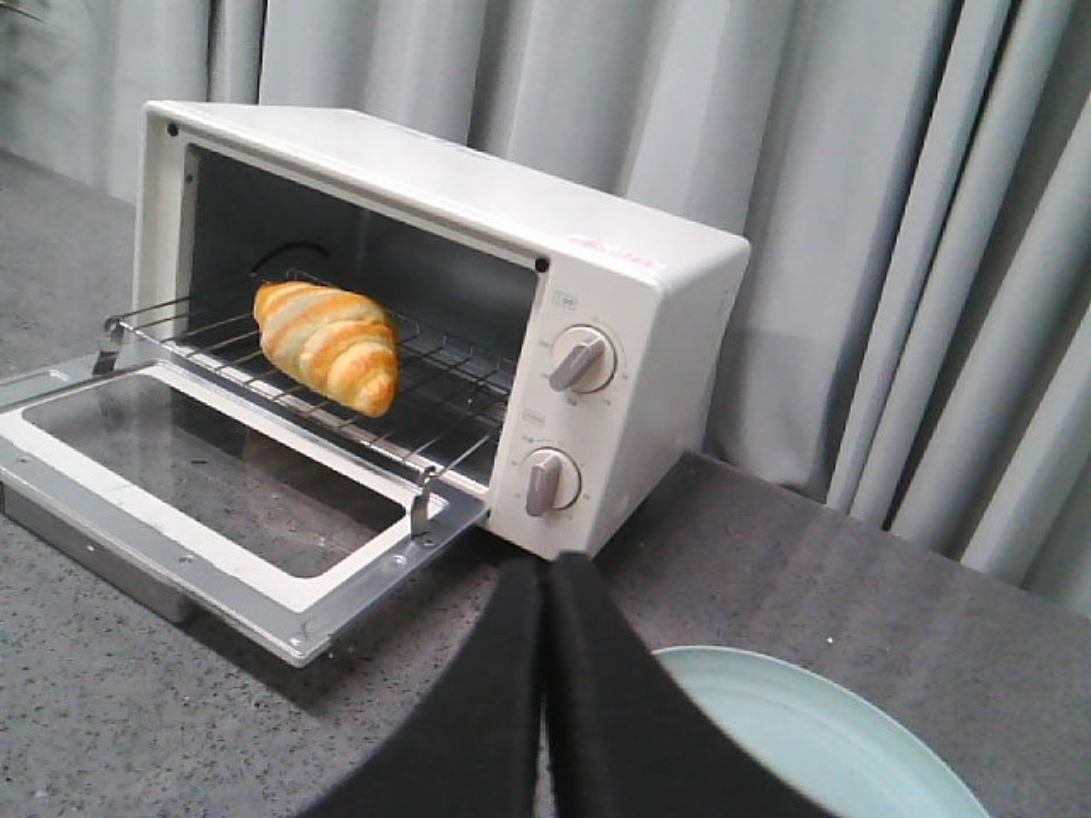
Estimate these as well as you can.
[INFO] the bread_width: 6.4 cm
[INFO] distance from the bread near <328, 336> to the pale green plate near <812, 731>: 34.3 cm
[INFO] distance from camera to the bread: 49.2 cm
